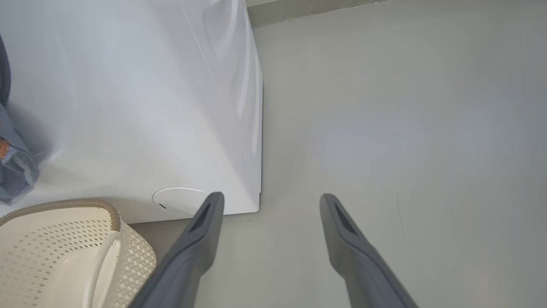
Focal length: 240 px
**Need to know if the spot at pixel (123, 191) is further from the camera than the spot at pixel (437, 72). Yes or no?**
no

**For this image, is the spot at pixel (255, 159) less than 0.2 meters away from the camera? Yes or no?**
no

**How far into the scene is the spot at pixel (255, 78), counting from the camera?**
0.522 meters

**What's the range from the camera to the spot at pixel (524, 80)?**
0.473 meters

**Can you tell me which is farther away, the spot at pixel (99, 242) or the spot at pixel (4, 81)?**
the spot at pixel (99, 242)

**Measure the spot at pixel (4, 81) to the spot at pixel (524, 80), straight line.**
0.809 meters

